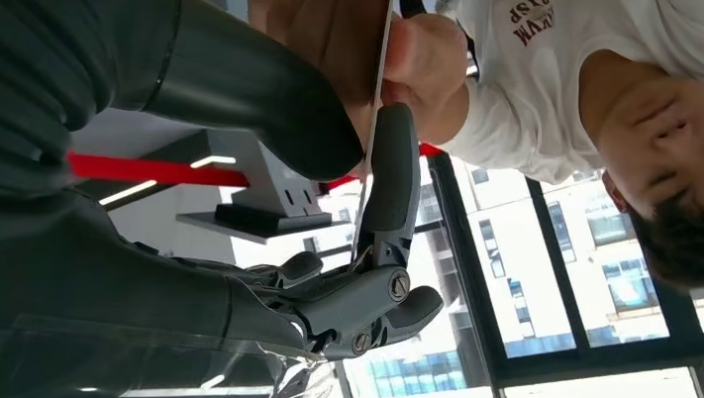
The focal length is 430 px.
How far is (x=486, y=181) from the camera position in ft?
9.723

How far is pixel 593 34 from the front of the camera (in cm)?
58.1

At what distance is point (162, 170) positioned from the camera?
0.982m

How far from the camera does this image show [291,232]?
3.526 ft

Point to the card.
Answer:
(380, 57)

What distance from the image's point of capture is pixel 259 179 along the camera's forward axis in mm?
1113

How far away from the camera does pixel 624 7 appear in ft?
1.803

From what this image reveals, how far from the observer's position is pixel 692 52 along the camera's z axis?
1.671 ft

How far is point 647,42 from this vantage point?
542 millimetres
